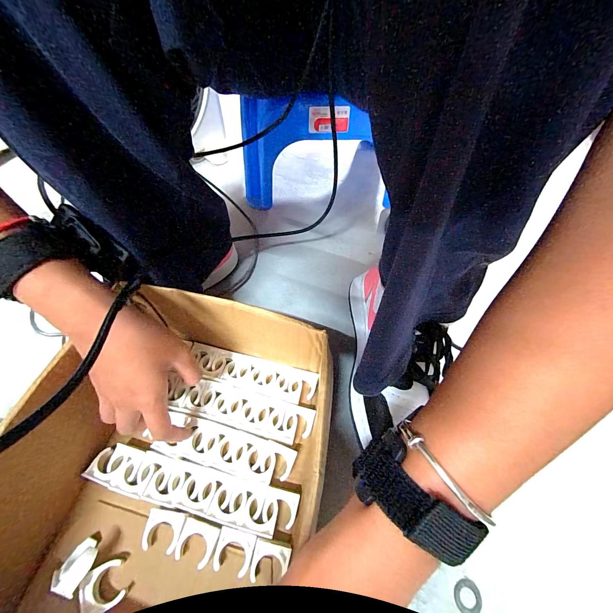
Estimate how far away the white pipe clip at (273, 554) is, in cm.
25.9
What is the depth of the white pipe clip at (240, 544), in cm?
26.2
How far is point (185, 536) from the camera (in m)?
0.26
